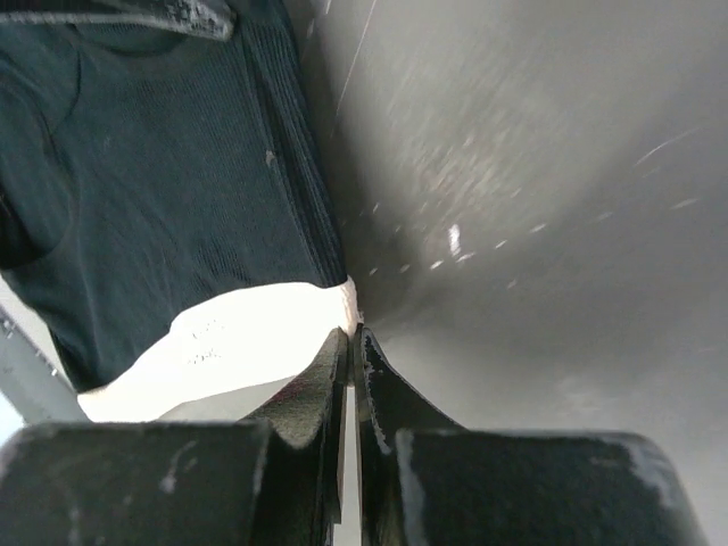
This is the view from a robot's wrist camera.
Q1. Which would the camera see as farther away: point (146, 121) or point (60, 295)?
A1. Point (60, 295)

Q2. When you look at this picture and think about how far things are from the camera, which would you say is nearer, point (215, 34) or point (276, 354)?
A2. Point (215, 34)

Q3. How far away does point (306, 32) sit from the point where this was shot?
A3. 14.4 centimeters

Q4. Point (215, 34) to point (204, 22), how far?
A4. 0.7 centimeters

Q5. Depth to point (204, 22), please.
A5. 13.9 centimeters

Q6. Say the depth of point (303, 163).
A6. 15.3 centimeters

